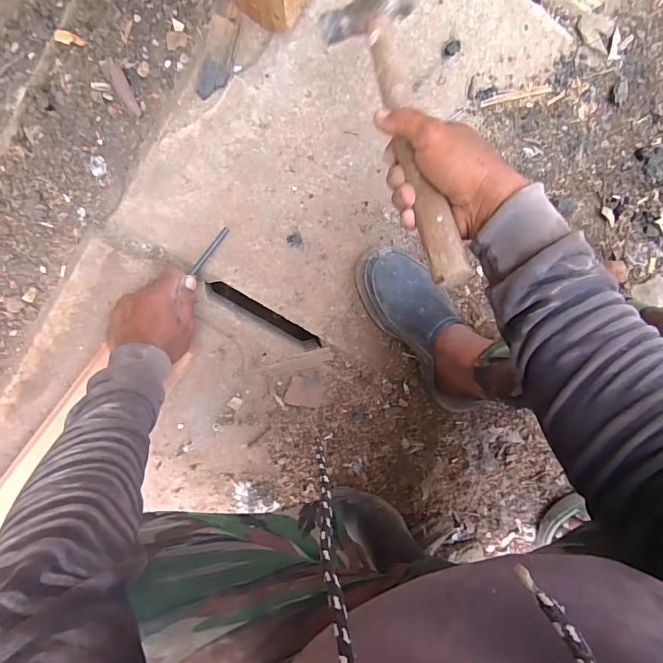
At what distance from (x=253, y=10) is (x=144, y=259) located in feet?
1.13

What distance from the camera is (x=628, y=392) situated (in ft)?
0.92

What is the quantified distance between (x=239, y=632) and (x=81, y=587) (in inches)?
6.52

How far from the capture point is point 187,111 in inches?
22.03

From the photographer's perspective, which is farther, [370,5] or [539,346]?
[370,5]

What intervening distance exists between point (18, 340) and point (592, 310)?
2.282ft

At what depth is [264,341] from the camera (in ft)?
2.12

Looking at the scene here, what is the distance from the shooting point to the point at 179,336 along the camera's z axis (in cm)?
53.2

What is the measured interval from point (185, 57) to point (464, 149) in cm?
43.4

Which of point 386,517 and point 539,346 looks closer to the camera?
point 539,346

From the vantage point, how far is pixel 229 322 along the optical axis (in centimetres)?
62.8

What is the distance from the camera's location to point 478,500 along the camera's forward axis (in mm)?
697

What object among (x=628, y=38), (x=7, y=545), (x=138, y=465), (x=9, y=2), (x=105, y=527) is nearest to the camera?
(x=7, y=545)

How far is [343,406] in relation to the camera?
68.0 centimetres

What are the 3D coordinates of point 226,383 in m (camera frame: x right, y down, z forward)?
(-0.159, 0.078, 0.650)

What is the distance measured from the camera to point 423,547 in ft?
2.19

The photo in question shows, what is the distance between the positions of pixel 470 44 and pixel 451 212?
39.0 cm

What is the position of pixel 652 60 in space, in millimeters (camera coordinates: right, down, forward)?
(481, -406, 613)

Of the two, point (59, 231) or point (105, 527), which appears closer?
point (105, 527)

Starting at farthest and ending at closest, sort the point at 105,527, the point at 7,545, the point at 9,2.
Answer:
the point at 9,2 > the point at 105,527 > the point at 7,545

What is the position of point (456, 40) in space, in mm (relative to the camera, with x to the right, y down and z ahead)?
(175, -406, 578)

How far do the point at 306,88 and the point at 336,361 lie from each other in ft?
1.28

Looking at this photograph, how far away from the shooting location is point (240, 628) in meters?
0.38
